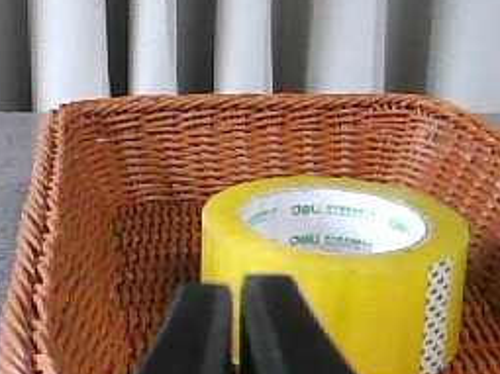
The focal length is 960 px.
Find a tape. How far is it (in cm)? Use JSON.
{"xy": [404, 280], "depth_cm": 34.6}
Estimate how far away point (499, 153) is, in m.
0.476
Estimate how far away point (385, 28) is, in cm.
74.7
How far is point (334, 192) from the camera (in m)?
0.426
